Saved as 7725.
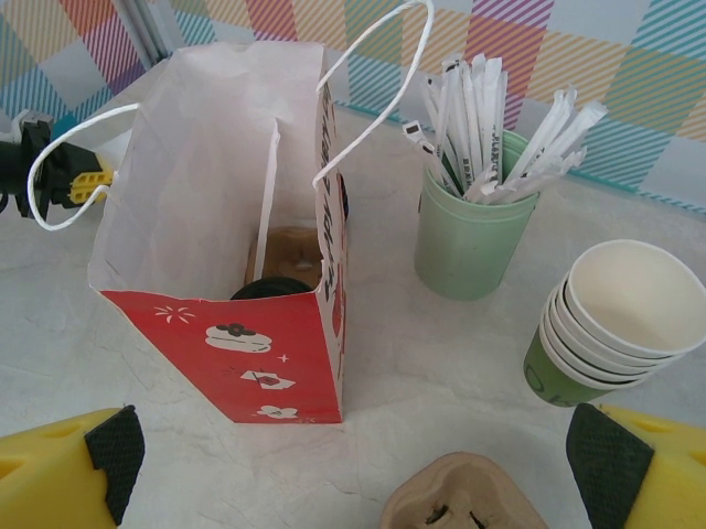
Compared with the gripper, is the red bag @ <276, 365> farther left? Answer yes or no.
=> Yes
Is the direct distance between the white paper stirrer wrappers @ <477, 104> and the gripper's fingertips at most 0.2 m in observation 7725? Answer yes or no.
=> No
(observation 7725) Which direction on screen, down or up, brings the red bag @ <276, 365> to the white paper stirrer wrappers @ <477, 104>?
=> Up
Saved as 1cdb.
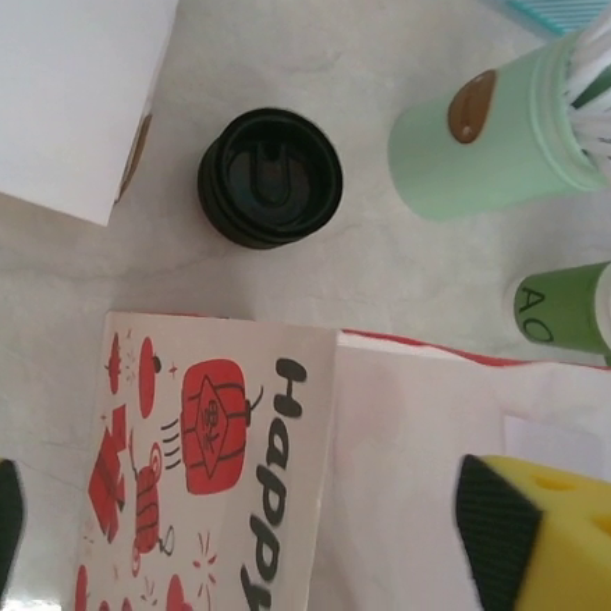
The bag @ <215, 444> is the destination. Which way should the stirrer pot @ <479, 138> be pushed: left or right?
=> Left
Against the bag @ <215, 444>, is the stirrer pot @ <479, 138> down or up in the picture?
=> Up
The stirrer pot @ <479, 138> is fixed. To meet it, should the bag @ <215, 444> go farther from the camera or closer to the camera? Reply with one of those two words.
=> Farther
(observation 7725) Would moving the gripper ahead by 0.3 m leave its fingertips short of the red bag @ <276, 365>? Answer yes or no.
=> No
